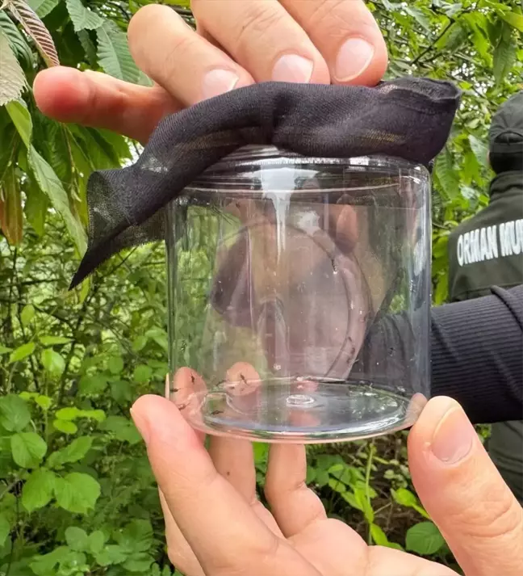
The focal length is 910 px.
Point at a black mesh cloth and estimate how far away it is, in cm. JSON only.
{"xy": [261, 122], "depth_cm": 23.3}
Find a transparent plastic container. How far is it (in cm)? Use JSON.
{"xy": [299, 297], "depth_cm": 29.7}
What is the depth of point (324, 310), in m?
0.299
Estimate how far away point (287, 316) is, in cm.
29.6
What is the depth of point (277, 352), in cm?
30.2
